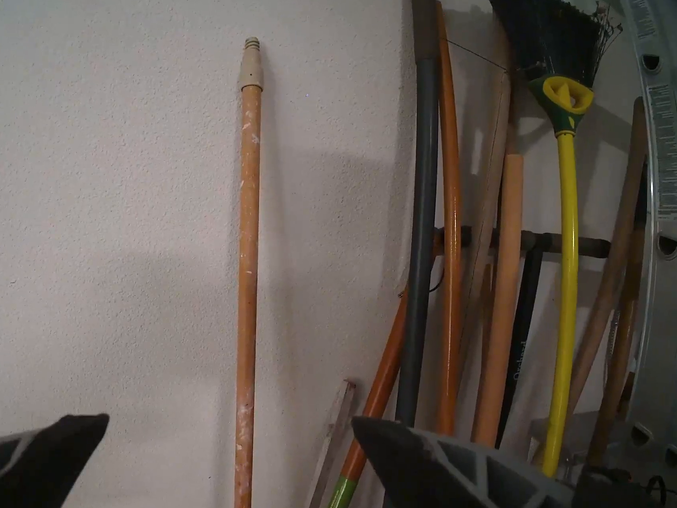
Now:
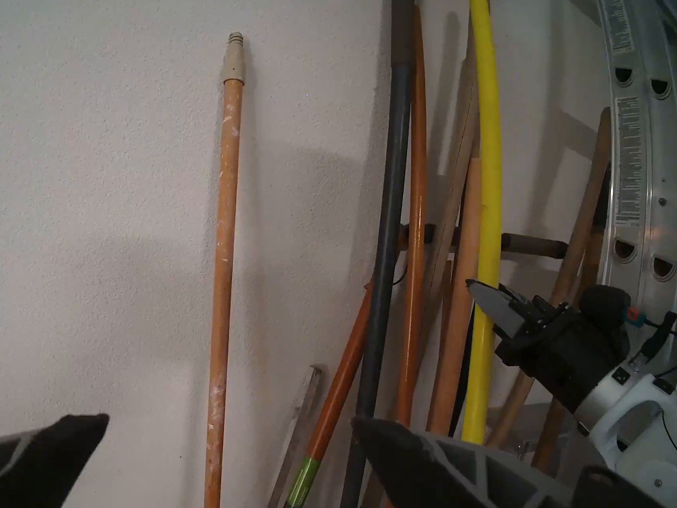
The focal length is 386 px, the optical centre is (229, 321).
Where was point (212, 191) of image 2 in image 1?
[233, 202]
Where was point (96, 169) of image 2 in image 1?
[115, 184]
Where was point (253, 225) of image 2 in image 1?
[278, 235]
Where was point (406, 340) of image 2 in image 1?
[446, 351]
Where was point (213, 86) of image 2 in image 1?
[231, 93]
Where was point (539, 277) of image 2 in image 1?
[583, 279]
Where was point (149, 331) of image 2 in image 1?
[174, 347]
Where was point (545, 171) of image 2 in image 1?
[582, 166]
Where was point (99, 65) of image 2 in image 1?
[114, 79]
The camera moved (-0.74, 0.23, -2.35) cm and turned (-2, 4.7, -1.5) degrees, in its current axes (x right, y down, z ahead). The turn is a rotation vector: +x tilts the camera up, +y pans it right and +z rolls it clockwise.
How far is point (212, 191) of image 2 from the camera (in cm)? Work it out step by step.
Same point in image 1: (233, 202)
Lens distortion: small
With the camera's turn undone = (233, 202) rotated by (2, -4.7, 1.5) degrees = (204, 187)
Disparity in x = 204 - 212 = -8 px, too small to triangulate
Estimated depth ≈ 55.1 cm
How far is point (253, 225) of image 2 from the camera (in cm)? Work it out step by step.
Same point in image 1: (278, 235)
Lens distortion: small
With the camera's turn undone = (278, 235) rotated by (2, -4.7, 1.5) degrees = (249, 222)
Disparity in x = 249 - 253 = -4 px, too small to triangulate
Estimated depth ≈ 58.3 cm
